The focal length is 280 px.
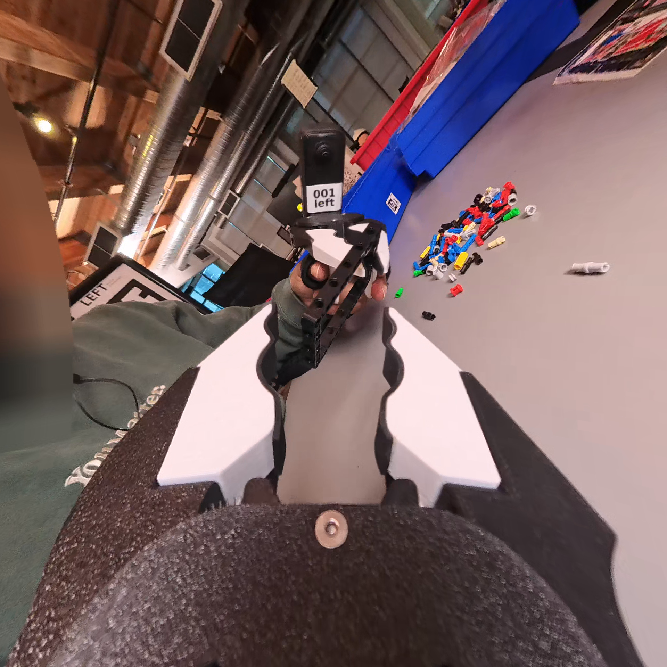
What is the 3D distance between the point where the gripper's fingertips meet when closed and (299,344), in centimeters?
27.5

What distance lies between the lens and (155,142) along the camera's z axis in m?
3.18

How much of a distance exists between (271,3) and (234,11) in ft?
7.38

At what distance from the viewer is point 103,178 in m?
3.56

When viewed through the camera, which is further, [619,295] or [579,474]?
[619,295]

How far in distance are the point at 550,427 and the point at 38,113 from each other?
436.8 cm

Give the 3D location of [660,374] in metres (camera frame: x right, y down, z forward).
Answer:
(0.123, 0.015, 0.105)

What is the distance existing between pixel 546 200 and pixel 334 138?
191 millimetres

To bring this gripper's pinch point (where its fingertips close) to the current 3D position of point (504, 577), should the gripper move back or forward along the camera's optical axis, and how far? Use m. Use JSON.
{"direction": "back", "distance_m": 0.109}

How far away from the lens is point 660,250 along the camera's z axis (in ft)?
0.43

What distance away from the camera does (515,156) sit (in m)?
0.32

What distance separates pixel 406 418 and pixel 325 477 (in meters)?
0.19

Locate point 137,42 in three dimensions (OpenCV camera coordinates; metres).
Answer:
(-2.146, -3.179, 3.057)

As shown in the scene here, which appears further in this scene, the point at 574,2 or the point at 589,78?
the point at 574,2

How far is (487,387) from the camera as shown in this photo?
0.16 meters

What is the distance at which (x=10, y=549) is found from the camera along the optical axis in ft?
0.60

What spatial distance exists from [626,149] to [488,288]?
12.1cm

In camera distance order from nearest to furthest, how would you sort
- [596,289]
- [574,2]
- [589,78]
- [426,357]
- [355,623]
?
[355,623], [426,357], [596,289], [589,78], [574,2]

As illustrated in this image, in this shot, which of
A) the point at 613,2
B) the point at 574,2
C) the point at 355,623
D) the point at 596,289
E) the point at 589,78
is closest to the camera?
the point at 355,623

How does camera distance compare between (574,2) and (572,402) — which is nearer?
(572,402)

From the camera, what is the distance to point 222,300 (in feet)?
4.14

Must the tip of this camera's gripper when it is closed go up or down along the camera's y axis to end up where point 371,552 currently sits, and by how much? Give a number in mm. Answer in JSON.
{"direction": "down", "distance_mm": 51}

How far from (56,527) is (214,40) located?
4.11 metres

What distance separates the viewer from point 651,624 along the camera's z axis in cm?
7.6

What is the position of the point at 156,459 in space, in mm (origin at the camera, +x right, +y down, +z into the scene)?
(-41, 29, 65)

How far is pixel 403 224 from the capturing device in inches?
19.89

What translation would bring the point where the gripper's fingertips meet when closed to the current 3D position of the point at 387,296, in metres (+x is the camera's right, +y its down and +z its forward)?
(0.069, -0.033, 0.208)
